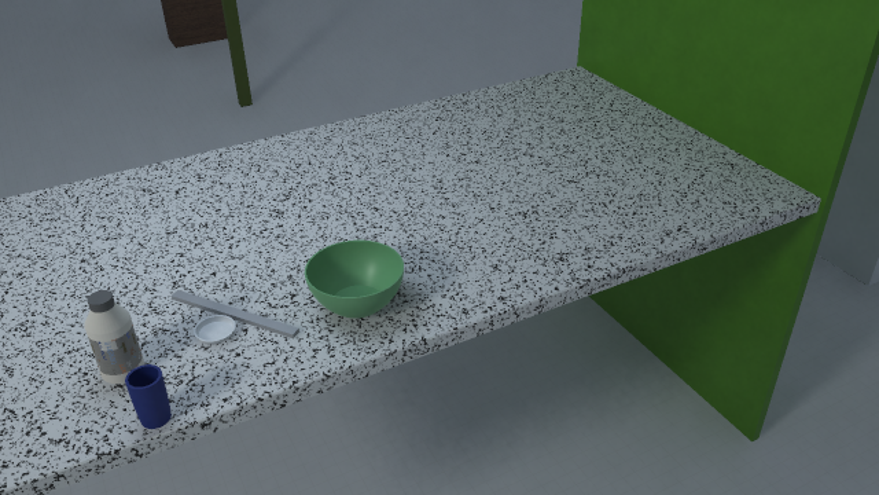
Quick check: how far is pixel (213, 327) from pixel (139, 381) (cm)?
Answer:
17
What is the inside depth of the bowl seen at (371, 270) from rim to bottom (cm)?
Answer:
6
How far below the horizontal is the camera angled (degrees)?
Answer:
34
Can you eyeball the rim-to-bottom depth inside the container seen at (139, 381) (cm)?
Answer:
7
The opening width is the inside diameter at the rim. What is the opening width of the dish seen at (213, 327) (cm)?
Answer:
5
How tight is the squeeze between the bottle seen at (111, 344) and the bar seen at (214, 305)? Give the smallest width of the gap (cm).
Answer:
12
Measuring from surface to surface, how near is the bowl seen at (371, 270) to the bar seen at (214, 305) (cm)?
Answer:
5
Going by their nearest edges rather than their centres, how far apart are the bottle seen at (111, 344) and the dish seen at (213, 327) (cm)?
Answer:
7
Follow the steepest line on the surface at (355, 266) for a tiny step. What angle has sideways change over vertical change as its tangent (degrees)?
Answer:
32
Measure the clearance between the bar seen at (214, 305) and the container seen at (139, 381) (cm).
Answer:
18
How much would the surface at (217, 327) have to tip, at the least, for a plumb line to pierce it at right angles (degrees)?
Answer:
2
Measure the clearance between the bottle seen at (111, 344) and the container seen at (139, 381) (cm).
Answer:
6
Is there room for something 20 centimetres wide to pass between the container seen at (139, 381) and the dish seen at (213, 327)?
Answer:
no
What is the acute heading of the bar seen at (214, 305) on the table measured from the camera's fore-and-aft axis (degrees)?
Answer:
64
